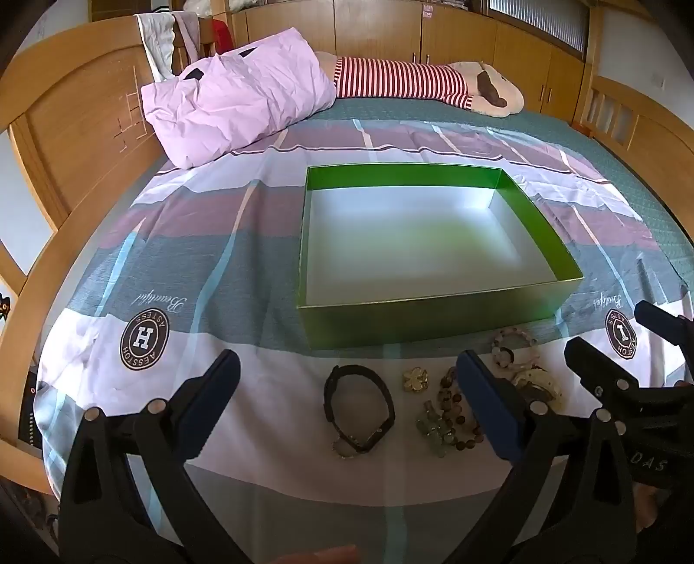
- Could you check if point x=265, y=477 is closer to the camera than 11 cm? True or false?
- False
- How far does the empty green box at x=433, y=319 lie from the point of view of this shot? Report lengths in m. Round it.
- 0.21 m
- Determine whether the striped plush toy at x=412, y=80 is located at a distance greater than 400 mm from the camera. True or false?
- True
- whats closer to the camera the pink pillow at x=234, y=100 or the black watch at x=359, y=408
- The black watch
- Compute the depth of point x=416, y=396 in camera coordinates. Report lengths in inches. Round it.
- 8 in
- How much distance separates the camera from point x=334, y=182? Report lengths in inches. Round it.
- 13 in
